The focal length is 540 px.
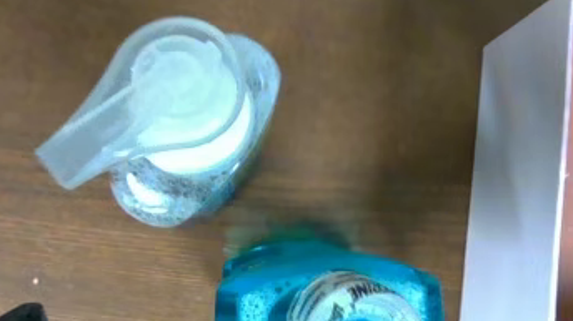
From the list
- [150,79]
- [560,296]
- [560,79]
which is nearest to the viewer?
[150,79]

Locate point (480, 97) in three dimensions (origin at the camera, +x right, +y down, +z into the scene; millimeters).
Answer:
(118, -38, 321)

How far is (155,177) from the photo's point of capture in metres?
0.19

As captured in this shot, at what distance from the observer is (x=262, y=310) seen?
0.556 feet

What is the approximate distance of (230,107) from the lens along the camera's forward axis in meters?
0.15

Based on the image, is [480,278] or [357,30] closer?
[480,278]

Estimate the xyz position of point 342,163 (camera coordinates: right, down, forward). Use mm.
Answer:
(32, 2, 311)

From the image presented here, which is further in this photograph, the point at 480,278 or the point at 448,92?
the point at 448,92

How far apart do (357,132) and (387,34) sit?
6.4 centimetres

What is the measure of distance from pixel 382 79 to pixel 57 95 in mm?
185

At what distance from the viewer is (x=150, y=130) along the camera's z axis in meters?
0.14

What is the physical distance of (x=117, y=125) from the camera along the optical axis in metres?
0.14

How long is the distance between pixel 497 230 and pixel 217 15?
19.6 centimetres

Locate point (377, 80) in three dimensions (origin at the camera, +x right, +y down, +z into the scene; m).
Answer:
(0.054, -0.048, 0.319)

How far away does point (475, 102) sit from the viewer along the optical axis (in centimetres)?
32.3

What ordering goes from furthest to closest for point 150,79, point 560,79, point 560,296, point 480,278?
point 560,296 → point 480,278 → point 560,79 → point 150,79

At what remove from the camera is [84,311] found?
29.0 cm

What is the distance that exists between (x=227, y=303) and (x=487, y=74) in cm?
22.1

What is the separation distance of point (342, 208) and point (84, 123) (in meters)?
0.19

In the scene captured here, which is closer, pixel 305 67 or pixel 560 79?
pixel 560 79

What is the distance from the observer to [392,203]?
0.31 meters

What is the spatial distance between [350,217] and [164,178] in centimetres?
14.1

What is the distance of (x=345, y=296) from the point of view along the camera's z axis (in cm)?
13.2
